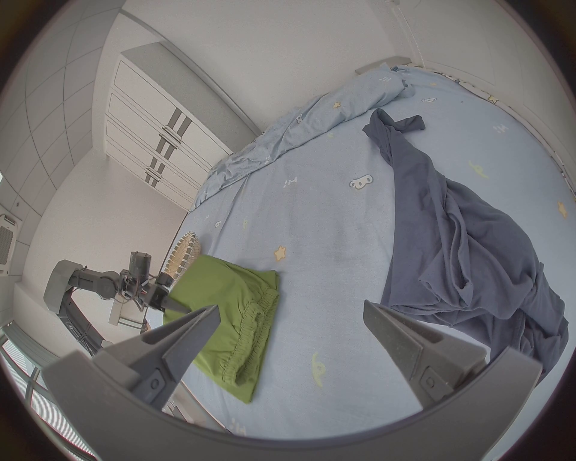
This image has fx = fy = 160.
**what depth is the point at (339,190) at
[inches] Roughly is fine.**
13 inches.

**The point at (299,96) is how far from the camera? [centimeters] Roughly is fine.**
117 centimeters.

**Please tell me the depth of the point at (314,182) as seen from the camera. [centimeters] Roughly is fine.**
41 centimeters.

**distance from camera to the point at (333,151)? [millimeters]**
430 millimeters.

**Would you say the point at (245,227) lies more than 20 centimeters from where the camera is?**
Yes.

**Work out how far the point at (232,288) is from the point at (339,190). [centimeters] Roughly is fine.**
31 centimeters.

